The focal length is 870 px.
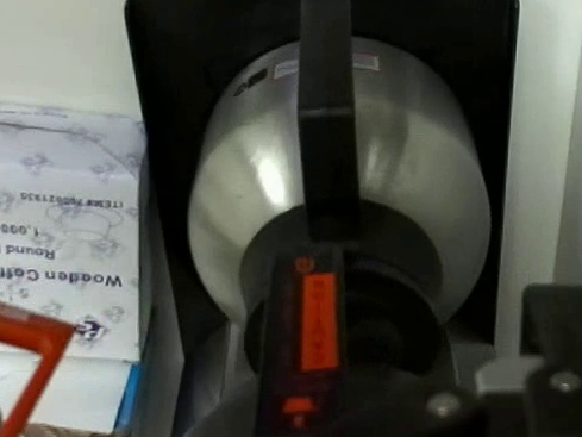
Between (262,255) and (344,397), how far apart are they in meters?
0.190

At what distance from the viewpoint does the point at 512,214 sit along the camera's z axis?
586mm

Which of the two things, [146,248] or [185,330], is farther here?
[185,330]

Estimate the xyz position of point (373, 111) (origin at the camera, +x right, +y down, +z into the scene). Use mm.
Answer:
(43, -56, 455)

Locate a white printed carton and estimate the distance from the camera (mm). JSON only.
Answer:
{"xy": [10, 224], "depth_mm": 525}

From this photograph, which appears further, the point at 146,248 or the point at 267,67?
the point at 146,248

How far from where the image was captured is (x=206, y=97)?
1.724 ft

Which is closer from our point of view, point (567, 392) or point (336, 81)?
point (567, 392)

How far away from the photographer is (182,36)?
508 millimetres

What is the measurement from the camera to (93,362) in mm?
591

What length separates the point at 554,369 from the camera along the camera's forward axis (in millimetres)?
126

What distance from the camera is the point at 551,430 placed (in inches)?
4.35

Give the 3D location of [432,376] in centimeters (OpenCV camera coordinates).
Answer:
(6.8, 7.6, 41.2)

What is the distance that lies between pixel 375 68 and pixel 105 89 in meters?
0.170

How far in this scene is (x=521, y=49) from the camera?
1.706 ft

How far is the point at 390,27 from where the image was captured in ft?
1.647

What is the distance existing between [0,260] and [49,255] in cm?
2.9

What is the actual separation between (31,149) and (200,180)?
10.8 cm
